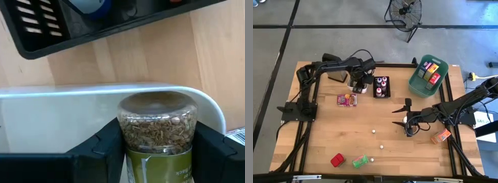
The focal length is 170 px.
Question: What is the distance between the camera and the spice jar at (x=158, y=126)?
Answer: 72 millimetres

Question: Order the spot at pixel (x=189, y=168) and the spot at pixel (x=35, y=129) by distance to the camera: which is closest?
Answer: the spot at pixel (x=189, y=168)

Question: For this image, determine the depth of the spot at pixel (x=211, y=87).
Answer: 154 millimetres

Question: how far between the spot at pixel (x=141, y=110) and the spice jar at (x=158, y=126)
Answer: 12 millimetres

